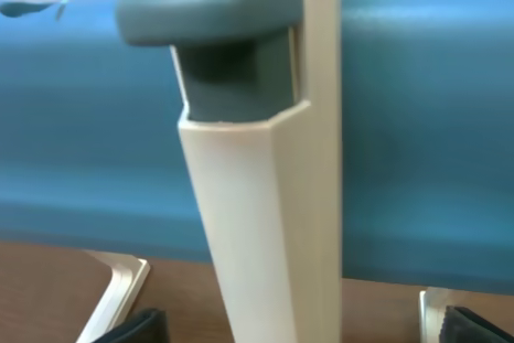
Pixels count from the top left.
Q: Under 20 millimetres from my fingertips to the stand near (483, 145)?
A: No
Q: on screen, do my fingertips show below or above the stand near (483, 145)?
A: Below
